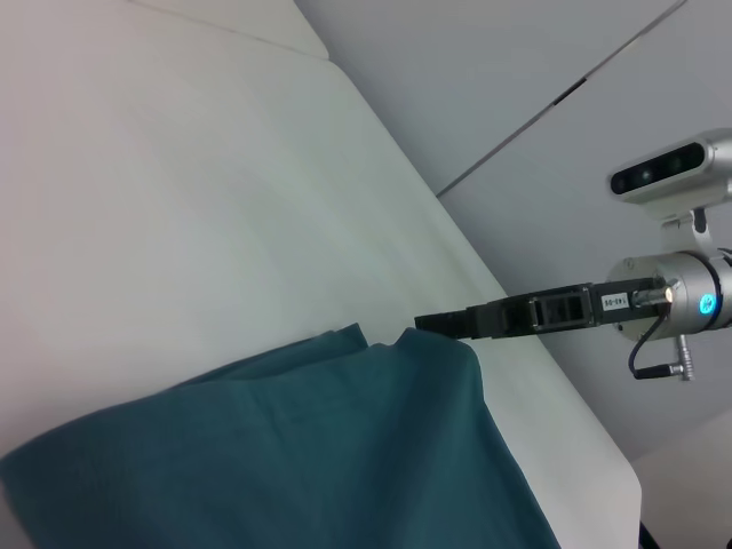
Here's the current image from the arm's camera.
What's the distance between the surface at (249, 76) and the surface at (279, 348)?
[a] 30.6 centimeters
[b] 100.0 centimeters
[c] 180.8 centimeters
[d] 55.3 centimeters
a

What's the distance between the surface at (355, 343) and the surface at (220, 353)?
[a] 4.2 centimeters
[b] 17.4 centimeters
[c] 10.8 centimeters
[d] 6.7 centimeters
c

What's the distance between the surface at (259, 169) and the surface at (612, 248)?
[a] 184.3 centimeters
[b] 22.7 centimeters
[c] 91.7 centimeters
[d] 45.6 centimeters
d

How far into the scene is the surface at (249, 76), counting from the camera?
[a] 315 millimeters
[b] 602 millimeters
b

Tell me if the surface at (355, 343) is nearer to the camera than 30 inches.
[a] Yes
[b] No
a

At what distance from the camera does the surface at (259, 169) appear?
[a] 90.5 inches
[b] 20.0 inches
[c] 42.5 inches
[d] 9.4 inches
b

